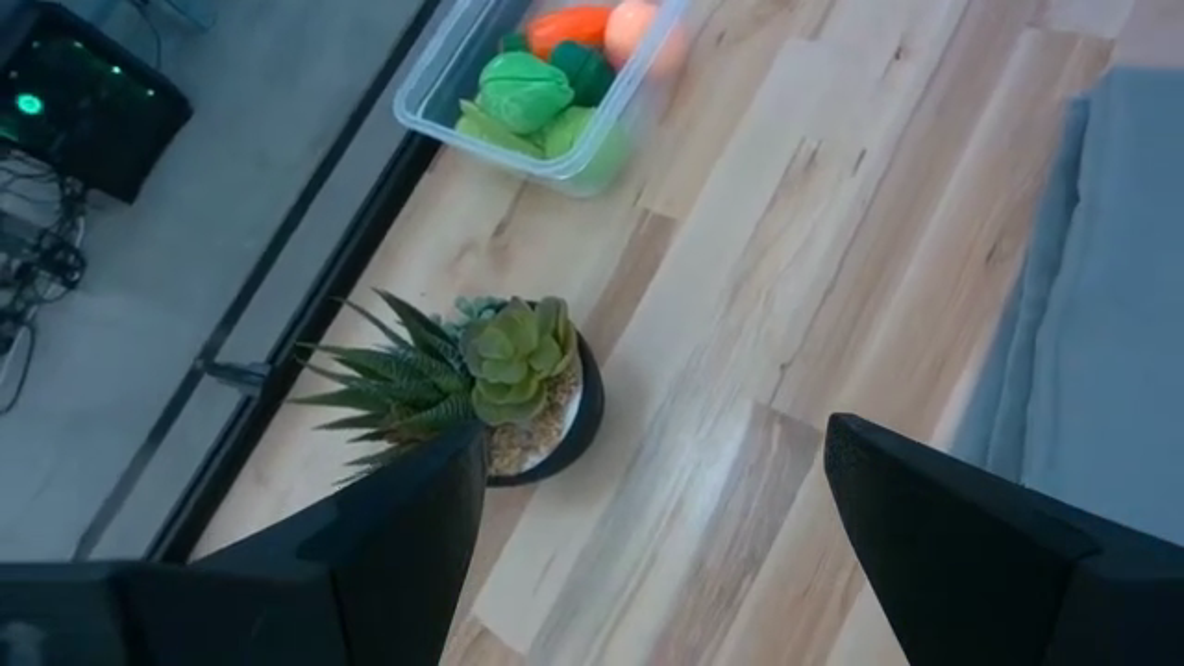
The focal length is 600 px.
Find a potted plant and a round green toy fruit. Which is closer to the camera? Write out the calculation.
Potted plant: pixel (494, 363), depth ≈ 30.4 cm
Round green toy fruit: pixel (524, 95), depth ≈ 36.9 cm
Compare the depths: 30.4 < 36.9
Answer: potted plant
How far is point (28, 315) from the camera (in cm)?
231.3
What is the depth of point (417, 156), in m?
0.480
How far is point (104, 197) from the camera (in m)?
2.377
